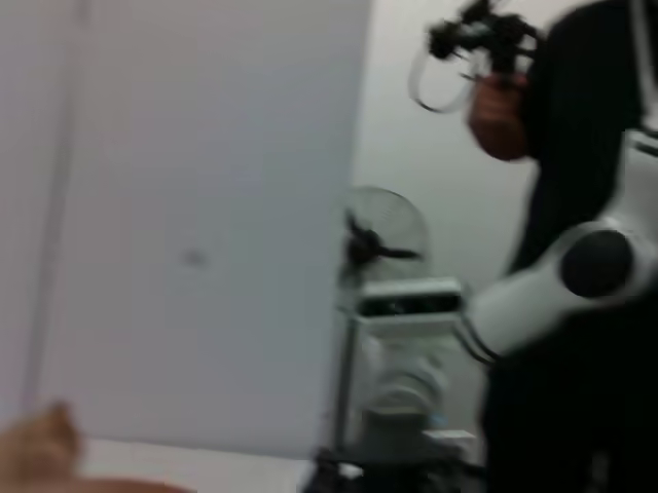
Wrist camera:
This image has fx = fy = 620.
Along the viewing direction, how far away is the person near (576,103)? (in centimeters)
84 centimeters.

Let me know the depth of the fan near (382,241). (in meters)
2.64 meters.

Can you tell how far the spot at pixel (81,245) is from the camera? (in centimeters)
89 centimeters.

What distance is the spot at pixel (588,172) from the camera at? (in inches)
32 inches.

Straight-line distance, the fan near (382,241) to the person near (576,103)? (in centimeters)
181 centimeters.

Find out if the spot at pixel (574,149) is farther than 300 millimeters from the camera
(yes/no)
Yes.

